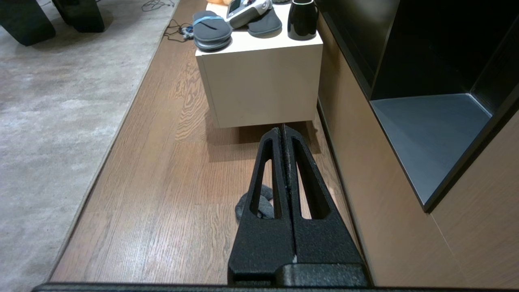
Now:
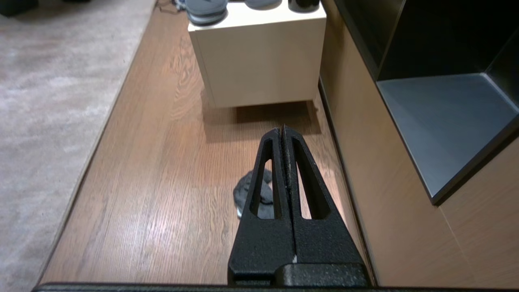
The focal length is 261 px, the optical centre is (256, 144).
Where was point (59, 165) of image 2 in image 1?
[66, 182]
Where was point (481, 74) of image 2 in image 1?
[467, 94]
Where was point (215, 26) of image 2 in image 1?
[220, 51]
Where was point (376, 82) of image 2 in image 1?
[369, 102]
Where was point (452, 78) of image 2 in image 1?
[440, 97]
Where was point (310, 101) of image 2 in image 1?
[310, 122]
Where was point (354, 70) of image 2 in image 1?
[349, 92]
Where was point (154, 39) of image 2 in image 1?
[162, 65]
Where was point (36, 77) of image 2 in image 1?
[49, 99]
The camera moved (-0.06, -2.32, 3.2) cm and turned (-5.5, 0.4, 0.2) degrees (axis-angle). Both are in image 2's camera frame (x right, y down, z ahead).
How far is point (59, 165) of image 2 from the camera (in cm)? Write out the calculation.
Match in image 1: (66, 182)
Lens distortion: small
Without the rotation = (66, 182) rotated by (5.5, -0.4, -0.2) degrees = (65, 157)
Shift in y = 157 - 165 = -8 px, too small to triangulate
Depth by eye ≈ 95.4 cm
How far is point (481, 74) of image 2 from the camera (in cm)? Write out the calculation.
Match in image 1: (467, 94)
Lens distortion: too large to triangulate
Depth by eye ≈ 54.9 cm
